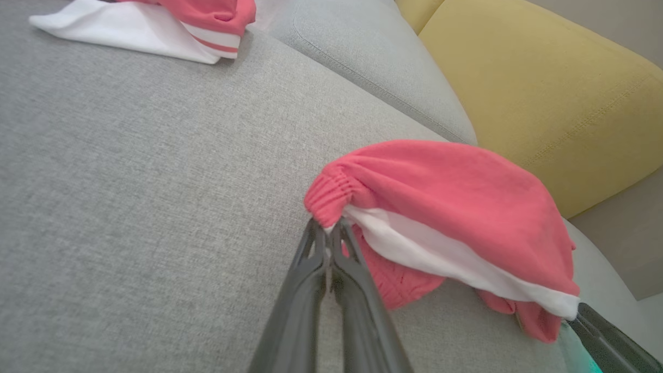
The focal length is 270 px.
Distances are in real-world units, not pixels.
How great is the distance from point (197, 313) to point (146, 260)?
1.24 inches

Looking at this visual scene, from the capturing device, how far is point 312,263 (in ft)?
0.258

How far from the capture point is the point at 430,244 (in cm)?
12.1

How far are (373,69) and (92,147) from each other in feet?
1.712

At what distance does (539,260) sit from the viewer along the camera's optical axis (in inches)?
5.61

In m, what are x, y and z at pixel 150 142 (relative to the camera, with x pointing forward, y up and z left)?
(0.142, 0.024, 0.098)

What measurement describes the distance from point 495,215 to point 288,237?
11.9 centimetres

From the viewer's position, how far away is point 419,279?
126 mm

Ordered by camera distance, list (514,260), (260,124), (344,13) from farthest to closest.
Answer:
(344,13), (260,124), (514,260)

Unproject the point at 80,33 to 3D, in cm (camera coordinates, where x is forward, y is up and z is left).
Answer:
(16.0, 9.7, 15.8)

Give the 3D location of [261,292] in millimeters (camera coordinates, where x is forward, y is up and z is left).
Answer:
(124, -50, 33)

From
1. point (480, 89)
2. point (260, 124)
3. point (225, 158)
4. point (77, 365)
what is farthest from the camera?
point (480, 89)

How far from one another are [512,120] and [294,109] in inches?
26.69

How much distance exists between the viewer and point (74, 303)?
8.9 cm

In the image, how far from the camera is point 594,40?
0.619 meters

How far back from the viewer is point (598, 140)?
550mm

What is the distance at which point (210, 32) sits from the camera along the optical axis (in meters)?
0.194

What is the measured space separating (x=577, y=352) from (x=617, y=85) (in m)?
0.578

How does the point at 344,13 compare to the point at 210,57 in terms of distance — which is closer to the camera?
the point at 210,57

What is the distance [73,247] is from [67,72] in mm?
111

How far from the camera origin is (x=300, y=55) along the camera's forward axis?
32.9cm

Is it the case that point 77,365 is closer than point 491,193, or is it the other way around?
point 77,365

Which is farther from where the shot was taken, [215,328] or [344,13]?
[344,13]
